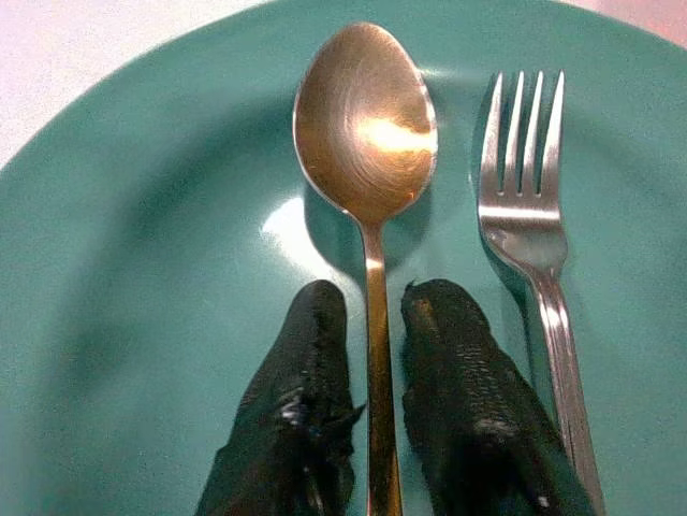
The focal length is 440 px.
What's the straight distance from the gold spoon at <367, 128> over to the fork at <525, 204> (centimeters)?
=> around 4.3 cm
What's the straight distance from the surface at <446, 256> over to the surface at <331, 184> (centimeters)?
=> around 3.4 cm
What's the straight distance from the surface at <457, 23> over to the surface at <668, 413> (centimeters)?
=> around 10.8 cm
